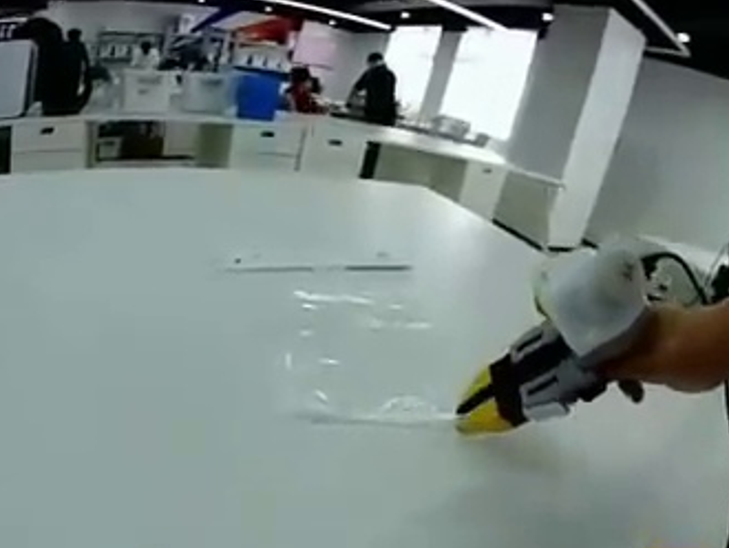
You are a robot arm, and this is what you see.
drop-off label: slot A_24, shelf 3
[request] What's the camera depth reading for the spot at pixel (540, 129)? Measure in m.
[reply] around 3.84 m
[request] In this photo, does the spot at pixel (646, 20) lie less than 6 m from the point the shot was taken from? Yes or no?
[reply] yes
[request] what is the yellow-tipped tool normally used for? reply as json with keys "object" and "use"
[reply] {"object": "gripper", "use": "grasping and picking up things"}
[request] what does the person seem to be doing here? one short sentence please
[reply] someone seems to be using a hand-held gripper to grab the edge of a clear plastic item on the table.
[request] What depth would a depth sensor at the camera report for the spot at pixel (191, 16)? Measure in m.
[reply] around 5.70 m
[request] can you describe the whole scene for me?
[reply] a hand comes in from the right with a yellow-tipped gripper, touching a clear, shiny plastic item on a big white surface. behind it is a bright room with white counters, a blue bin and a few people. there are large bright windows and strip lights on a dark ceiling.
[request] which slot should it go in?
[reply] it should go in slot A_24.
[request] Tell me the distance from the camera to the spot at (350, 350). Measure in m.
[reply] around 0.47 m
